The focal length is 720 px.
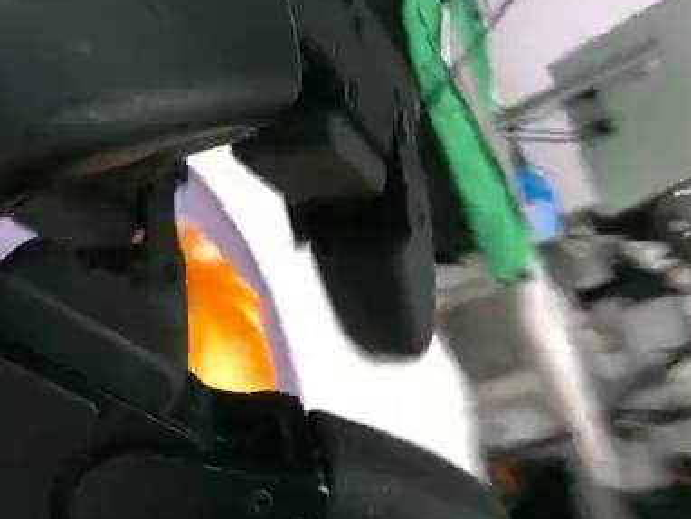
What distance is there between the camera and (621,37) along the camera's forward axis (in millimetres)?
1465

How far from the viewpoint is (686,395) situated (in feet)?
6.595

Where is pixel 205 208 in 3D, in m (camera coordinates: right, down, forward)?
(-0.070, -0.025, 0.355)

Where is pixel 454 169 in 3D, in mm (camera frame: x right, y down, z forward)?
(131, -109, 877)

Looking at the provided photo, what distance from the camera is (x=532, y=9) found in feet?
6.194

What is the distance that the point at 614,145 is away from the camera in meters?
1.305

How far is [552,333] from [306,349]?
0.814 meters

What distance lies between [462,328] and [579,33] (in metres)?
1.115

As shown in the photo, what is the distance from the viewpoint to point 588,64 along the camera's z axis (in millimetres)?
1470

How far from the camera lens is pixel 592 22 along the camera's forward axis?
1906mm

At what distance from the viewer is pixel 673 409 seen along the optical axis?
2.052 metres

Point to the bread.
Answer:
(217, 319)

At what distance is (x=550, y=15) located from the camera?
6.215 ft
